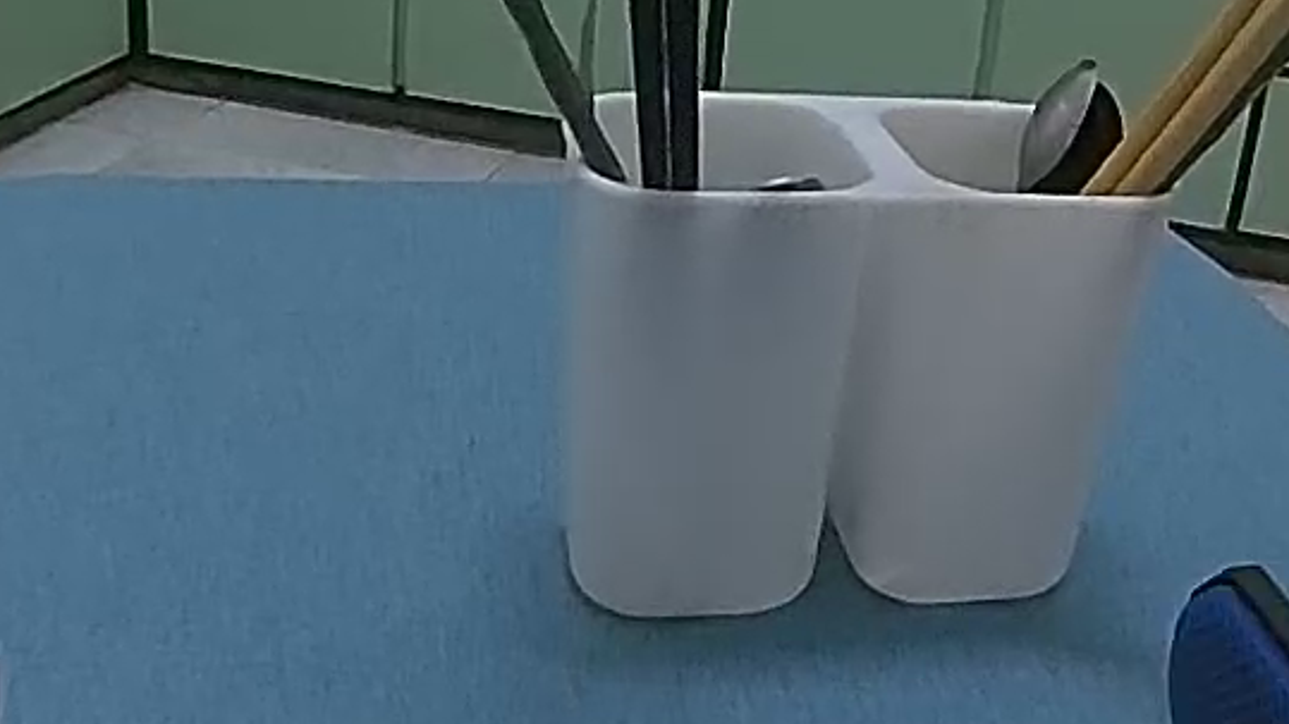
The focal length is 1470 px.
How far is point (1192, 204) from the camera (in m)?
1.81
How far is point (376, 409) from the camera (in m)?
0.45
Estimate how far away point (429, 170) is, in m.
2.02
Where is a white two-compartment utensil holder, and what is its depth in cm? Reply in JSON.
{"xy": [706, 302], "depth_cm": 33.0}
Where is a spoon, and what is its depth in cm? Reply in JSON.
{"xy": [1065, 139], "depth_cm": 37.5}
